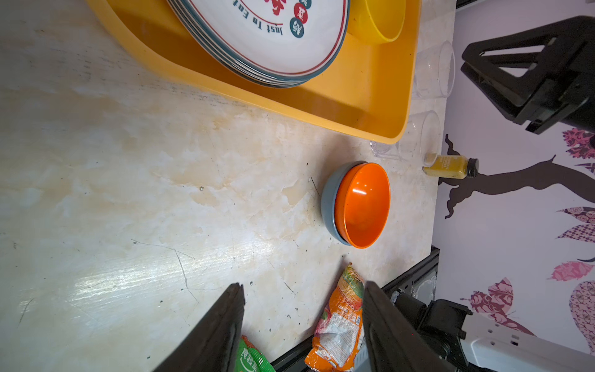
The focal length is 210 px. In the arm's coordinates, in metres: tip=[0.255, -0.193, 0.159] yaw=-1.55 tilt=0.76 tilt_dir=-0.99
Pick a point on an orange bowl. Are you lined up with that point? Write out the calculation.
Orange bowl: at (362, 204)
Spot straight below the gripper: (203, 220)
Error right in the image: about 0.235 m
Error up in the image: about -0.013 m (measured parallel to the ground, though from here the point appears above the landing spot)
Image right, in the arm's axes = (cos(yaw), sin(yaw)) = (cos(-1.55), sin(-1.55)) = (0.021, -1.000)
Image up, in the arm's axes = (-sin(yaw), cos(yaw)) = (1.000, 0.021)
Move = error right * image right + error up * image up = 0.235 * (0.021, -1.000) + (-0.013) * (1.000, 0.021) = (-0.008, -0.235) m
Goal = tip + move = (0.255, -0.193) + (-0.008, -0.235) = (0.247, -0.428) m
Length of the move = sqrt((-0.008)^2 + (-0.235)^2) = 0.235 m
Lined up (within 0.02 m)? 0.235 >= 0.02, so no
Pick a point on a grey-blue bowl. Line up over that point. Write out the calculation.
Grey-blue bowl: at (331, 188)
Spot straight below the gripper: (203, 220)
Error right in the image: about 0.153 m
Error up in the image: about 0.021 m
Image right, in the arm's axes = (cos(yaw), sin(yaw)) = (cos(-1.55), sin(-1.55)) = (0.021, -1.000)
Image up, in the arm's axes = (-sin(yaw), cos(yaw)) = (1.000, 0.021)
Move = error right * image right + error up * image up = 0.153 * (0.021, -1.000) + 0.021 * (1.000, 0.021) = (0.024, -0.153) m
Goal = tip + move = (0.255, -0.193) + (0.024, -0.153) = (0.279, -0.346) m
Length of the move = sqrt(0.024^2 + (-0.153)^2) = 0.155 m
Lined up already (within 0.02 m)? 0.155 >= 0.02, so no
